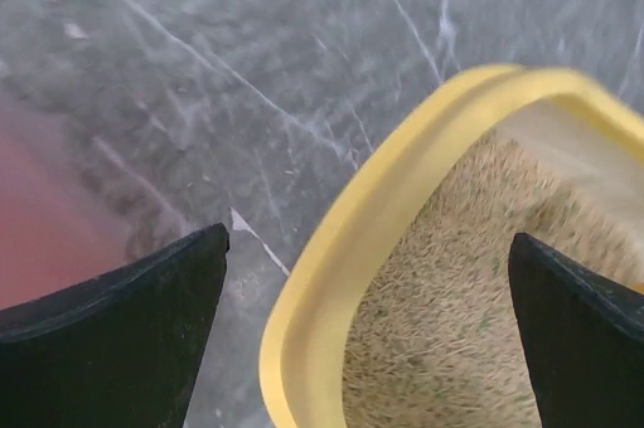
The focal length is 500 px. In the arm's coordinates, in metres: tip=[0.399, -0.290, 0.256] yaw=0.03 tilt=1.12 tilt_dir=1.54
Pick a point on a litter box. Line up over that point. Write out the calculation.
Litter box: at (490, 117)
Where the gripper would land: (348, 263)
Gap right in the picture ≈ 0.068 m
Gap up in the picture ≈ 0.074 m
Picture right, in the arm's axes = (cos(yaw), sin(yaw)) = (cos(0.03), sin(0.03)) = (1.000, 0.030)
Picture up, in the arm's axes = (-sin(yaw), cos(yaw)) = (-0.030, 1.000)
Move = gap right × picture right + gap up × picture up = 0.068 × (1.000, 0.030) + 0.074 × (-0.030, 1.000) = (0.066, 0.076) m
Target = tip + move = (0.399, -0.290) + (0.066, 0.076) = (0.465, -0.214) m
Length of the move = √(0.066² + 0.076²) = 0.101 m
Lined up before moving (within 0.02 m)? 0.101 ≥ 0.02, so no
